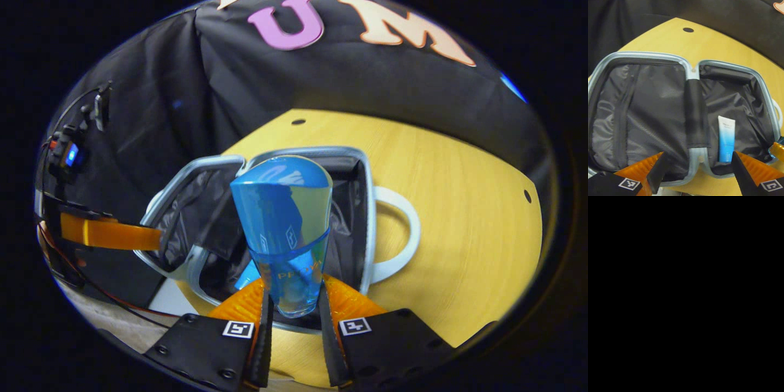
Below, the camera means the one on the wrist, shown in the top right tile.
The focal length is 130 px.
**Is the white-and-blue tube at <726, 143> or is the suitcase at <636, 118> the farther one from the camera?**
The white-and-blue tube is farther.

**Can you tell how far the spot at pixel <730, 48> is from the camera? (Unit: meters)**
0.513 m.

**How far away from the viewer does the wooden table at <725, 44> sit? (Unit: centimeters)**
51.8 cm or so.

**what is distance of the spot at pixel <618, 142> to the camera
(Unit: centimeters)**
The camera is 17.9 cm from the spot at pixel <618, 142>.

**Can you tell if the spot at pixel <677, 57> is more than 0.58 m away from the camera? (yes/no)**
No

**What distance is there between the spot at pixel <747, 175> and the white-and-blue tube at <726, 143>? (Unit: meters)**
Somewhere around 0.176 m.

